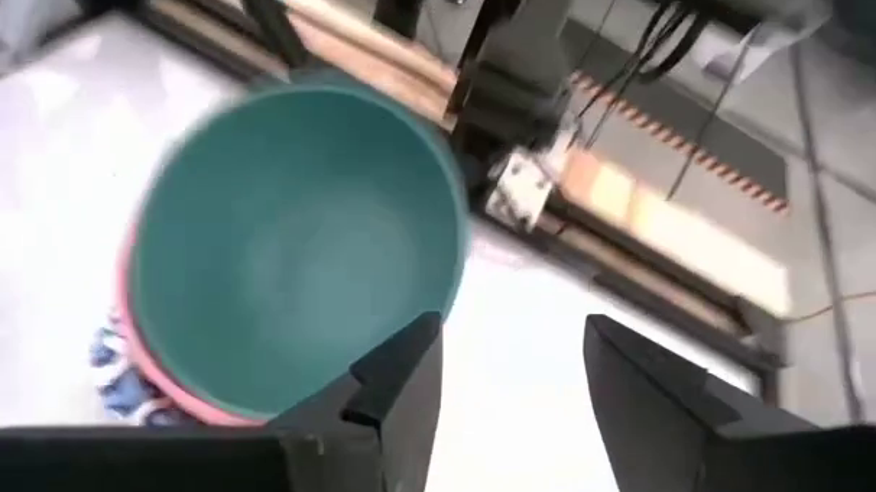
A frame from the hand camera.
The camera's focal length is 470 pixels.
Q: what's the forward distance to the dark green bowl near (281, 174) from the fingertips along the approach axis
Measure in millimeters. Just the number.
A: 163
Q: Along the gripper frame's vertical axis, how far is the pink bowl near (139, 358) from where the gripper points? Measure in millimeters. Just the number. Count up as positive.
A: -55
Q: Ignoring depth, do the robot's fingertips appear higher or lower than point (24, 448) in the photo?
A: higher
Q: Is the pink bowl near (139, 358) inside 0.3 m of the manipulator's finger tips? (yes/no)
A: yes
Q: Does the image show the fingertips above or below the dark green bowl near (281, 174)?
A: below
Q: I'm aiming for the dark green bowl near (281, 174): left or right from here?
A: left
